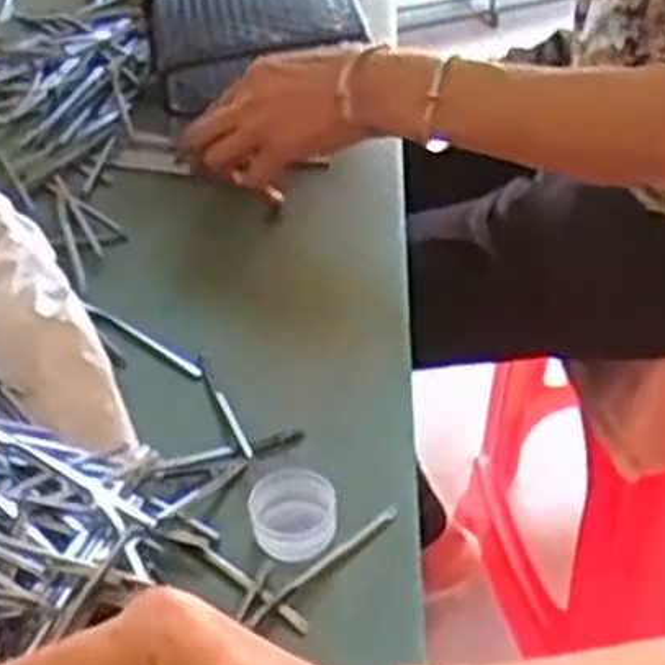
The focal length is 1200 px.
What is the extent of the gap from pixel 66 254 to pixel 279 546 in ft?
0.908

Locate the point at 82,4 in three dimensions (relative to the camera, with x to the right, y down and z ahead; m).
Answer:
(-0.222, -0.291, 1.039)

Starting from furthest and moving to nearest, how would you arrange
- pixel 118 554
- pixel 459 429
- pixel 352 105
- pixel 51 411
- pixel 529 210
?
pixel 459 429 > pixel 529 210 > pixel 352 105 > pixel 51 411 > pixel 118 554

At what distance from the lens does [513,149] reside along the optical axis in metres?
0.682

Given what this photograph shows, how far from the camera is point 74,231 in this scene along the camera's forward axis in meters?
0.767

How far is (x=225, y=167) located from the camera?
0.768 meters

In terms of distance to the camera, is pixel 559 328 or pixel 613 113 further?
pixel 559 328

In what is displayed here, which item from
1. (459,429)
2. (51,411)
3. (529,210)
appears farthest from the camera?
(459,429)

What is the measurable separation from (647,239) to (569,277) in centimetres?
6.2

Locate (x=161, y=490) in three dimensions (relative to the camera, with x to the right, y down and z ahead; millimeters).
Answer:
(-85, 78, 597)

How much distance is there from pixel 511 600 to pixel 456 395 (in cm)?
29.0

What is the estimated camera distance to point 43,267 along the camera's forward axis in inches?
26.01

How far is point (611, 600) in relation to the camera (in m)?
0.986

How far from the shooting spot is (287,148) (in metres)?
0.746

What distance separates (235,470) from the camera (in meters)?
0.609

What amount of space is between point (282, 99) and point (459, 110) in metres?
0.118

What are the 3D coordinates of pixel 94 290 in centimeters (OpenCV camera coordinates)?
(-14.8, -2.6, 74.1)

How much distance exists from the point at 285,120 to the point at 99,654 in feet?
1.588

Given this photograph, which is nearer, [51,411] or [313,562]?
[313,562]

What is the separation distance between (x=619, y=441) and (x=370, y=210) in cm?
26.3

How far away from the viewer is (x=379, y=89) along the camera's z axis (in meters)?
0.697

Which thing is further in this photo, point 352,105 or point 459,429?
point 459,429

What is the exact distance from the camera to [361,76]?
69.8 centimetres
